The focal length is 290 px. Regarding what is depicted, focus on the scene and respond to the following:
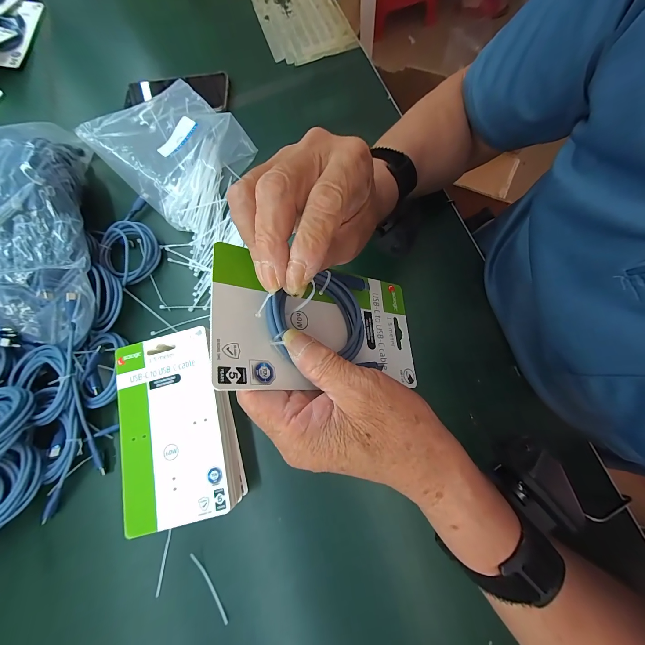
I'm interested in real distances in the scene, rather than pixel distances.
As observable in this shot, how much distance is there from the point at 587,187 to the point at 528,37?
0.483 feet

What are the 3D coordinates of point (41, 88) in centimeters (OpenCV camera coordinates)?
(-51.9, -43.4, 52.9)

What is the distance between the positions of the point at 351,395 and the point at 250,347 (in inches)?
2.76

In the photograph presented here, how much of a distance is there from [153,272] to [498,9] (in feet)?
7.39

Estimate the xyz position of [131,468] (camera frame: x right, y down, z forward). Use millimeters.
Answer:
(-182, 139, 272)

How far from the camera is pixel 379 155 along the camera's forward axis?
26.1 centimetres

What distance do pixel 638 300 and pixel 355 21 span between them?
1.34 m

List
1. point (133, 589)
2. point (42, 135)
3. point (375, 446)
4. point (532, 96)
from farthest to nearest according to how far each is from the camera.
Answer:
point (42, 135) > point (133, 589) > point (532, 96) > point (375, 446)

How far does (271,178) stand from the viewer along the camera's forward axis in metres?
0.15

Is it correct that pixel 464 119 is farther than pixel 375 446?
Yes

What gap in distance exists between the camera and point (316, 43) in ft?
1.49

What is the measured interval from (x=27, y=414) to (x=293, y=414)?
0.32 metres

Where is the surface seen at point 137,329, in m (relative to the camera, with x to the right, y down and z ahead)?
(-0.228, 0.008, 0.353)

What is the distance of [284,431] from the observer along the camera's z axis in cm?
15.8

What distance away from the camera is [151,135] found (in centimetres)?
41.4

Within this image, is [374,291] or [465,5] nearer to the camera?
[374,291]

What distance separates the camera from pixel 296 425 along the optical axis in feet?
0.52

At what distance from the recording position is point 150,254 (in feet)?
1.23

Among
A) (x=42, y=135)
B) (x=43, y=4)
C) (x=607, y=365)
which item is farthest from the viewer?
(x=43, y=4)

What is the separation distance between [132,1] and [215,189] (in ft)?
1.64

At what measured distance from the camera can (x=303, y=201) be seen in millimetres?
159

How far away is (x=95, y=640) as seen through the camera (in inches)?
10.49

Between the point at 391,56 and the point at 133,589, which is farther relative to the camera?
the point at 391,56
